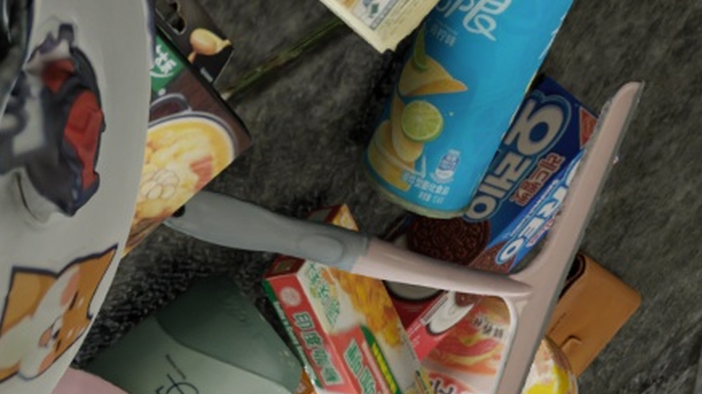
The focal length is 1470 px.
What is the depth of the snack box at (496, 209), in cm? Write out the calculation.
Endpoints: (590, 111), (398, 313)
True span ≈ 17.6 cm
Span in pixels = √((590 - 398)² + (313 - 111)²) = 279 px
Depth = focal length · true span / span in pixels = 1470 · 17.6 / 279 = 92.7 cm
